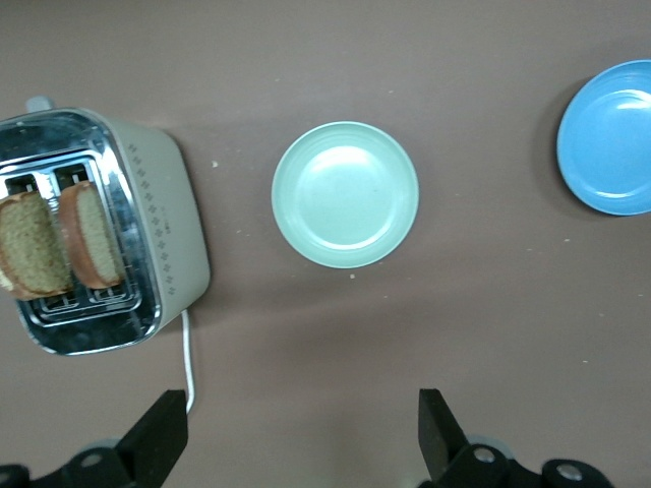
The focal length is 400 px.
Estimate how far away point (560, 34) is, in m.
0.515
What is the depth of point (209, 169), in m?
0.559
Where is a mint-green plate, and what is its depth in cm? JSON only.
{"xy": [344, 192], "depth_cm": 55.3}
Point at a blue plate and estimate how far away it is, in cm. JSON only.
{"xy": [604, 132], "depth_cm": 52.7}
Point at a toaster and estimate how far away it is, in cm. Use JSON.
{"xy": [53, 147], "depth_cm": 37.7}
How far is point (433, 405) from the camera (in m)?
0.133
